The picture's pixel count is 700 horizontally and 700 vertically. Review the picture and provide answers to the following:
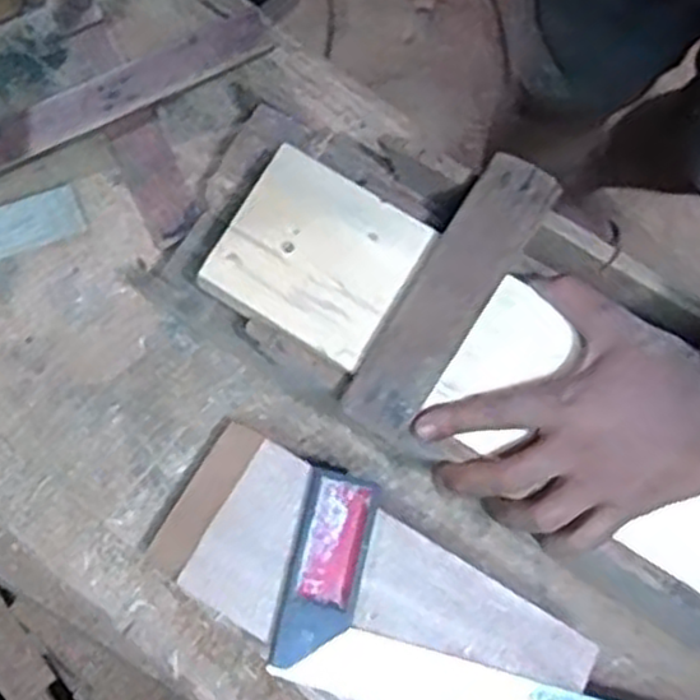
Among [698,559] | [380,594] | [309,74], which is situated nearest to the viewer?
[380,594]

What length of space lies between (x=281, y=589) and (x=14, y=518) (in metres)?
0.197

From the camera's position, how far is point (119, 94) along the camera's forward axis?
0.635 meters

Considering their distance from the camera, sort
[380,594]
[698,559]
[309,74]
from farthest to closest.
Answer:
1. [309,74]
2. [698,559]
3. [380,594]

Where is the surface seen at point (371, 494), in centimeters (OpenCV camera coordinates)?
(1.1, 8.8, 56.7)

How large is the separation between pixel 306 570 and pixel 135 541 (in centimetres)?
12.3

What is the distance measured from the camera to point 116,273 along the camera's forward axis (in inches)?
24.85

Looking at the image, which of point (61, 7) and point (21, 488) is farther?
point (61, 7)

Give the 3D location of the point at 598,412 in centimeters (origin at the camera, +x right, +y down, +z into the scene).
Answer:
(13.2, 3.3, 52.5)

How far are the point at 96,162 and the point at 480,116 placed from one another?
0.848 meters

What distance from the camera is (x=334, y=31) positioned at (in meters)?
1.420

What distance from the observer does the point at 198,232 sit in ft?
1.997

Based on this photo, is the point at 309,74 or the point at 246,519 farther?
the point at 309,74

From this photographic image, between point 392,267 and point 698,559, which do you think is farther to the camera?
point 698,559

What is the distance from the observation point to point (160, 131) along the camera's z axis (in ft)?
2.159

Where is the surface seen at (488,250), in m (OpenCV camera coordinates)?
(0.080, -0.060, 0.562)

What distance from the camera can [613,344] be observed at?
0.551m

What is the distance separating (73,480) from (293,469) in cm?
15.4

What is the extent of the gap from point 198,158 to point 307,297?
18.0 cm

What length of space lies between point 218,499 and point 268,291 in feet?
0.437

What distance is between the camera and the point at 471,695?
558 millimetres

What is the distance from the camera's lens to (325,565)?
554mm

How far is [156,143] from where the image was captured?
2.151 feet
